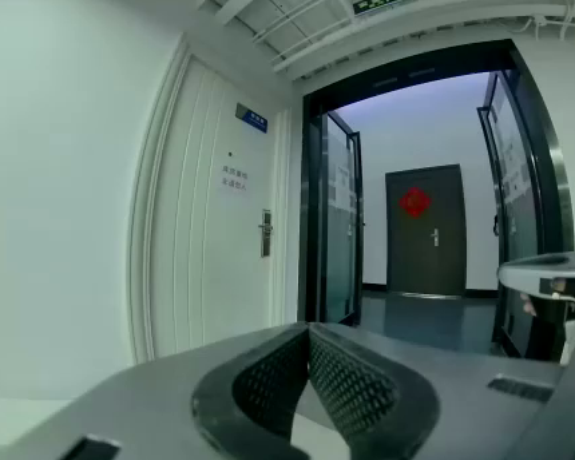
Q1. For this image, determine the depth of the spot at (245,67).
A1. about 128.1 centimetres

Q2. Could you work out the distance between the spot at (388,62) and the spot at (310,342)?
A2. about 211.6 centimetres

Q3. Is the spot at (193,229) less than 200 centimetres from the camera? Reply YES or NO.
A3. YES

